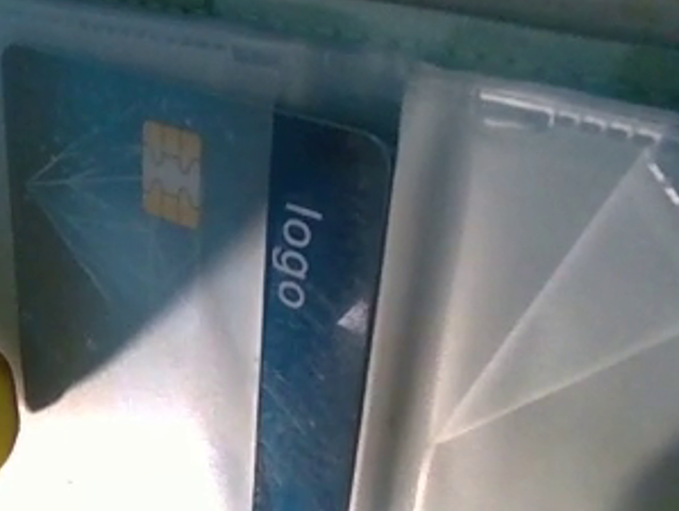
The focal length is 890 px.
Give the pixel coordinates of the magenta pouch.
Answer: No magenta pouch in view
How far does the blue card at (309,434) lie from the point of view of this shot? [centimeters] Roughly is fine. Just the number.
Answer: 11
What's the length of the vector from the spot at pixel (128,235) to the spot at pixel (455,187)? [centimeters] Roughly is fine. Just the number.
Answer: 4
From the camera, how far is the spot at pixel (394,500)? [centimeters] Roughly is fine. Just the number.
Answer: 10
